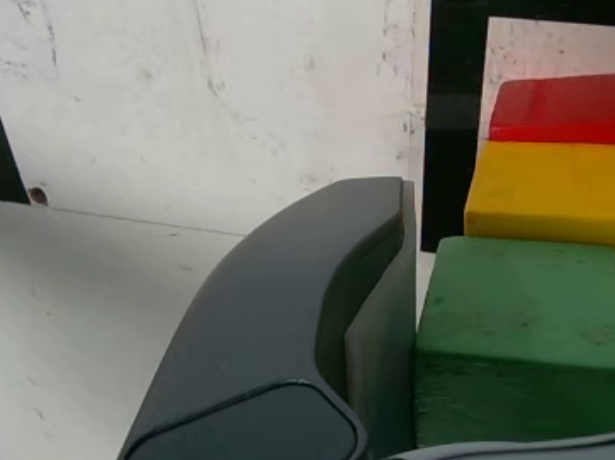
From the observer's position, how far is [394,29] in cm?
21.1

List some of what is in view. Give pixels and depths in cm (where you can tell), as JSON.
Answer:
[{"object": "yellow cube", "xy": [558, 192], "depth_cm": 14.4}, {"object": "green cube", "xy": [527, 338]}, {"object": "red cube", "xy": [566, 111], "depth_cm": 17.7}]

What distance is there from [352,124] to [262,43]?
4.0 centimetres

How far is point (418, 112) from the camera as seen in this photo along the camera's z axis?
0.22 metres

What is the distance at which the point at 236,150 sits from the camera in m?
0.25

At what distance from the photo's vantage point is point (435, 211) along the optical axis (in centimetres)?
23.9

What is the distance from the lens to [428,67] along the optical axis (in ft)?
0.70

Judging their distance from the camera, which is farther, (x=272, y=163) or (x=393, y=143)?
(x=272, y=163)

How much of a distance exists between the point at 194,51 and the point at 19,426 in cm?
26.9

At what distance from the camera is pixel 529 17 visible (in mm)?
196

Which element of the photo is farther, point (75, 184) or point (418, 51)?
point (75, 184)

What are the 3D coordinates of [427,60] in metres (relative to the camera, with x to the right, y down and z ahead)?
(0.039, -0.054, 0.213)

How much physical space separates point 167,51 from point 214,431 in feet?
0.64

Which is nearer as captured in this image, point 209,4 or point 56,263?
point 209,4

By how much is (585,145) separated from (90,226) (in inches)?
8.32

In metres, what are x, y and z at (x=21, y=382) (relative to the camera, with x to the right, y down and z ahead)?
(-0.153, 0.083, 0.374)

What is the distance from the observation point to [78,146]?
0.28 m

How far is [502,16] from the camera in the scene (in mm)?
199
